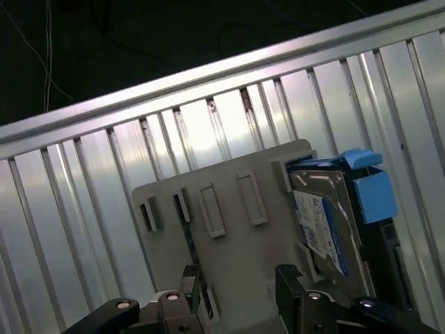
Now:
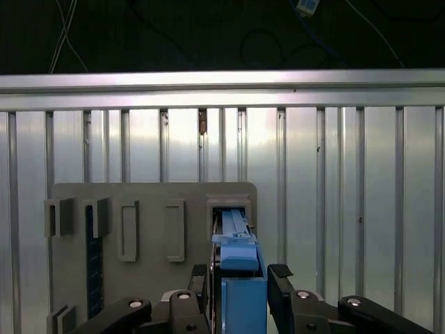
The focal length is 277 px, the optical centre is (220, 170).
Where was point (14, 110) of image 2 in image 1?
[78, 137]
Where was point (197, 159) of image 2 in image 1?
[250, 134]
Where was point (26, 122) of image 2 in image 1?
[91, 143]
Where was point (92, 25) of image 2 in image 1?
[72, 62]
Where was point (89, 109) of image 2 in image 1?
[144, 116]
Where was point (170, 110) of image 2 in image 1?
[215, 97]
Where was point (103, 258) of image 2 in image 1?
[195, 241]
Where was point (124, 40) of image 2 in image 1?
[107, 68]
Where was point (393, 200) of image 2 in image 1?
[426, 120]
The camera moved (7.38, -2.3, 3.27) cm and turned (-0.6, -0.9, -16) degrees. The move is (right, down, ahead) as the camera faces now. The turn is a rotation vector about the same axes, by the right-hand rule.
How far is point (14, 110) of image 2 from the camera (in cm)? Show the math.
Same point in image 1: (78, 137)
Lens distortion: small
Corrected for the turn = (78, 137) rotated by (0.6, 0.9, 16) degrees = (98, 97)
Shift in x = 98 - 14 = 84 px
Pixels from centre = 98 - 220 = -122 px
Depth = (focal length * move right - pixels from centre * move ahead) / shift = (277 * 7.38 - (-122) * 3.27) / 84 = (2044.26 - (-398.94)) / 84 = 2443.2 / 84 = 29.1 cm
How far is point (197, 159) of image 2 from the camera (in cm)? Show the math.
Same point in image 1: (250, 134)
Lens distortion: small
Corrected for the turn = (250, 134) rotated by (0.6, 0.9, 16) degrees = (264, 141)
Shift in x = 264 - 197 = 67 px
Pixels from centre = 264 - 220 = 44 px
Depth = (focal length * move right - pixels from centre * move ahead) / shift = (277 * 7.38 - 44 * 3.27) / 67 = (2044.26 - 143.88) / 67 = 1900.38 / 67 = 28.4 cm
